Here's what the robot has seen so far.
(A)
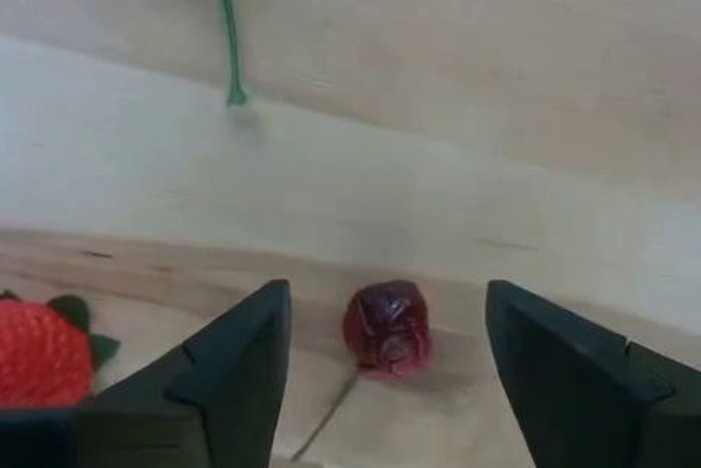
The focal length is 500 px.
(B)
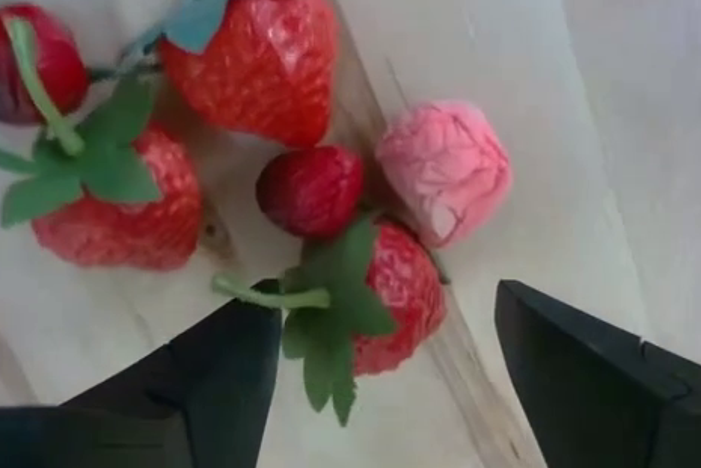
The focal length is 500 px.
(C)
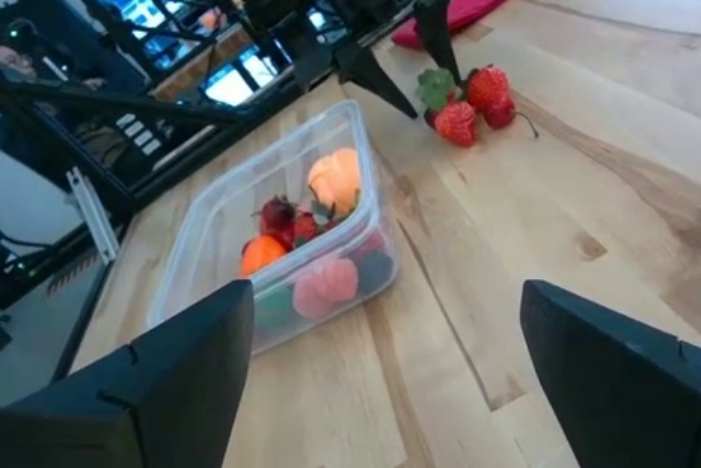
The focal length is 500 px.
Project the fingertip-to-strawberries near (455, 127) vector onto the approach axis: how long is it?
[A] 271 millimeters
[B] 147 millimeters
[A] 271 millimeters
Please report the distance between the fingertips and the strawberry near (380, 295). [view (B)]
16 millimeters.
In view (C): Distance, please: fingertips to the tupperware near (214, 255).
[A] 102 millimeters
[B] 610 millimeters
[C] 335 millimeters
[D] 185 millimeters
[C] 335 millimeters
